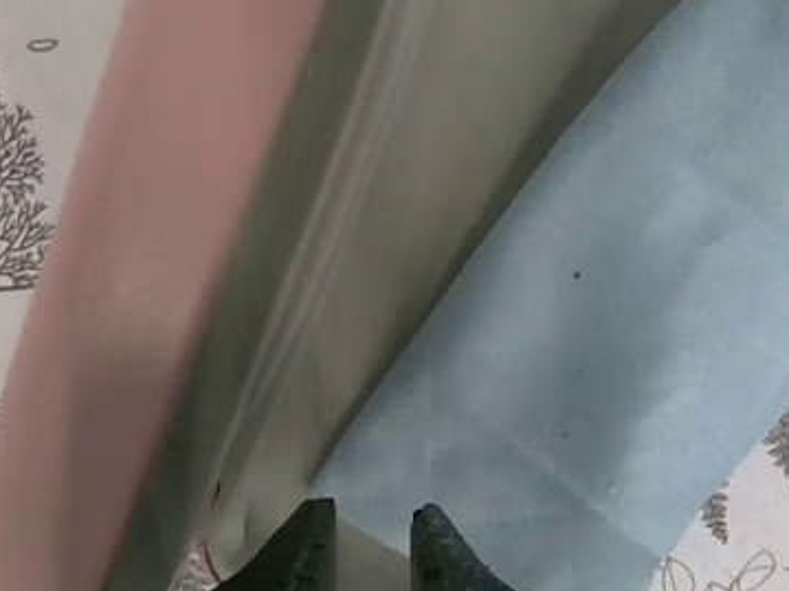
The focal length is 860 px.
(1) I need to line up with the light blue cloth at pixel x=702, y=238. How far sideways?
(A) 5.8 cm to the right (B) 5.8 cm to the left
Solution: (A) 5.8 cm to the right
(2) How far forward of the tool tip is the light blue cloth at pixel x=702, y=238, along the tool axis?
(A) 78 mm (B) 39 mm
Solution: (B) 39 mm
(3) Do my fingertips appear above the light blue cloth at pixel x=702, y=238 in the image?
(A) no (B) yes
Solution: (A) no
